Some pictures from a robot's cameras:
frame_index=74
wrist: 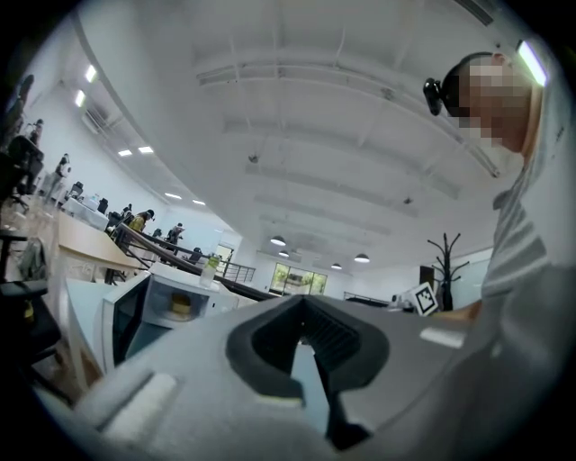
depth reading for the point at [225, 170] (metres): 3.3
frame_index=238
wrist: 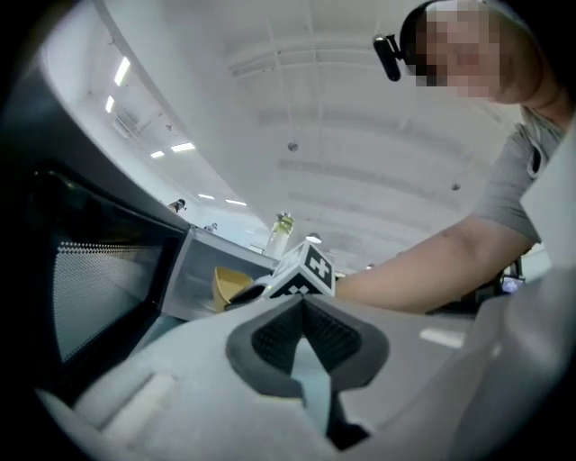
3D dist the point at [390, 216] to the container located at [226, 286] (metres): 5.2
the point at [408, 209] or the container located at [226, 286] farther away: point at [408, 209]
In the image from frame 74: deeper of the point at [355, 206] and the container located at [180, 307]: point at [355, 206]
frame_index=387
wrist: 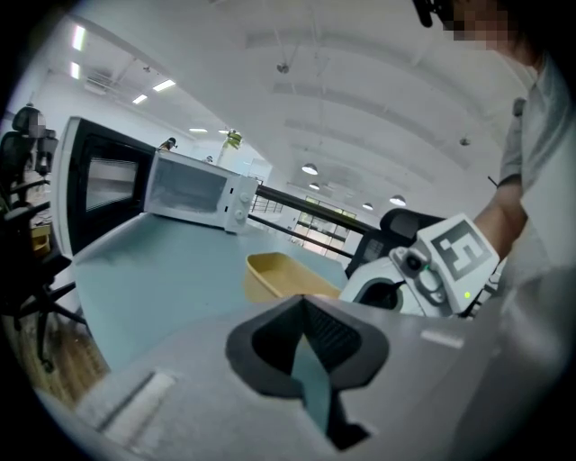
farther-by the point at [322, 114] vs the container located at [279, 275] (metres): 2.9
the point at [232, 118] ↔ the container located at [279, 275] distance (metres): 3.7
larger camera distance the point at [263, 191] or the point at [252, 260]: point at [263, 191]
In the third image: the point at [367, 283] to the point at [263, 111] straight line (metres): 4.5
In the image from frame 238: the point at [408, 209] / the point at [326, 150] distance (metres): 3.2
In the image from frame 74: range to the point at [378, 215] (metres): 4.2
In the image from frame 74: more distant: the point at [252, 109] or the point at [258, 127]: point at [258, 127]
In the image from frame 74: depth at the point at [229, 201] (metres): 4.0
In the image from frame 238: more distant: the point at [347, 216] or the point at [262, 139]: point at [347, 216]
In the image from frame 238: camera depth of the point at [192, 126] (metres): 1.4
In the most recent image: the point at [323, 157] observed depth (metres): 5.0
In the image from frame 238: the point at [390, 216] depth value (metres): 4.2
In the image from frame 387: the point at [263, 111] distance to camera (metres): 3.0
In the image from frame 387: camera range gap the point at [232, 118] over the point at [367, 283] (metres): 2.3
